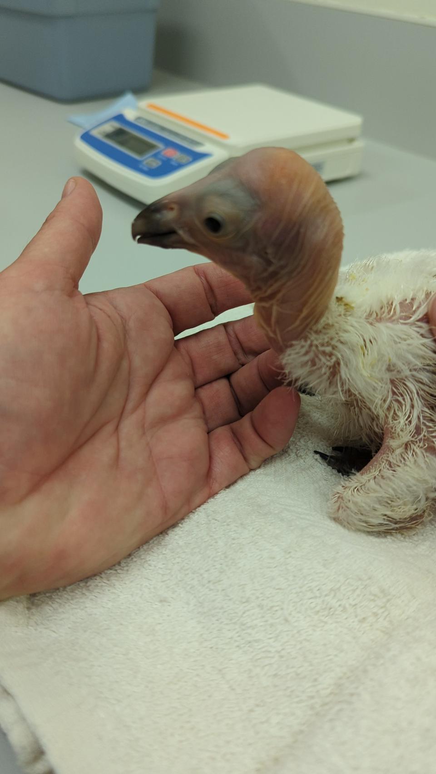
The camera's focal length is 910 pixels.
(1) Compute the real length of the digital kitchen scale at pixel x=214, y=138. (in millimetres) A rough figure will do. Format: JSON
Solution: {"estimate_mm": 226}
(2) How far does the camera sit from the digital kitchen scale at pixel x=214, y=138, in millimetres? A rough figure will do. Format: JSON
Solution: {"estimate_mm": 691}
